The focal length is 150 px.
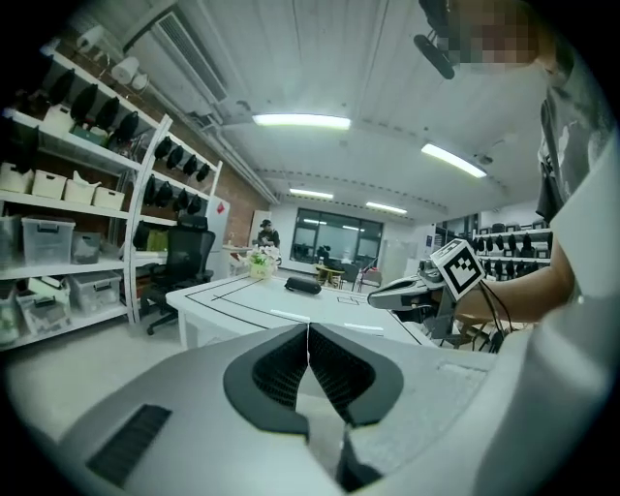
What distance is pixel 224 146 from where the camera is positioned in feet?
6.88

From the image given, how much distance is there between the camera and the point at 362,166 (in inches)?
106.50

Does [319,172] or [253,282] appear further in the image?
[319,172]

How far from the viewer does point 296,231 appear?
470.4cm

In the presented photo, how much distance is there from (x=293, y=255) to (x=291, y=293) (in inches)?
162.06

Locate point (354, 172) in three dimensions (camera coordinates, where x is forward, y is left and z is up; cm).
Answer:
(305.7, -103.0, 171.6)

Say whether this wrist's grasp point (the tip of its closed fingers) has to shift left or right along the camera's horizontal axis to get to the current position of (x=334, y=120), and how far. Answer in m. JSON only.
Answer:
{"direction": "right", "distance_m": 0.288}

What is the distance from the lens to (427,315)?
19.1 centimetres

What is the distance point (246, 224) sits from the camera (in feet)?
13.27

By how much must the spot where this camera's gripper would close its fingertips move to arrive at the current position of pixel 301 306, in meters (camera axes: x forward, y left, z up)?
(0.393, 0.034, -0.157)

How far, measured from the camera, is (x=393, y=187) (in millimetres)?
3206

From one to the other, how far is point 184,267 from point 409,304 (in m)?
1.79

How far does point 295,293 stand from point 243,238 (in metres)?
3.85

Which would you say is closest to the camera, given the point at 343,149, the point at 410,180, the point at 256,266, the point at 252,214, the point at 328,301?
the point at 328,301

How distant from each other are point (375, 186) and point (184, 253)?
4048 millimetres

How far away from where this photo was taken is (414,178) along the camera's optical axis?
2.57m

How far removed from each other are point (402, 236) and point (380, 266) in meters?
1.31

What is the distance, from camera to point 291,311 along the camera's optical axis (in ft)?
1.47

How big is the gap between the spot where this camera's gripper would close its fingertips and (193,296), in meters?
0.46

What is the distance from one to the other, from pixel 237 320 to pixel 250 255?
19.81 inches

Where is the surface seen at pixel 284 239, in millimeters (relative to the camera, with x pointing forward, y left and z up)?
(4748, 807, 267)

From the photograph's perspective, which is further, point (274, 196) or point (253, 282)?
point (274, 196)

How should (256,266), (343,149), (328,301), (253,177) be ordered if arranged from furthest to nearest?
(253,177), (343,149), (256,266), (328,301)

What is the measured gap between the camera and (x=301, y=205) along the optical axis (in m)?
4.67

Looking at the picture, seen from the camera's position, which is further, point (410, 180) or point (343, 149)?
point (410, 180)

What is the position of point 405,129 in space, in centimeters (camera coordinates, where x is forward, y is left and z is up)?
(148.2, -134.0, 165.2)

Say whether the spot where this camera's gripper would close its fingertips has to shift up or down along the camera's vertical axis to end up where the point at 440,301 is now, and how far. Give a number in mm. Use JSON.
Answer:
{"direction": "down", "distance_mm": 30}
